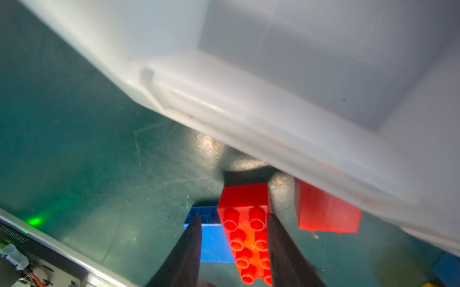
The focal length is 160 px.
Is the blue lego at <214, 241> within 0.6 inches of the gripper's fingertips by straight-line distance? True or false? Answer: false
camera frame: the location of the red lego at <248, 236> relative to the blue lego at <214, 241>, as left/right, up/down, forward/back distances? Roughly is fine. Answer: 1 inch to the right; 0 inches up; 0 inches back
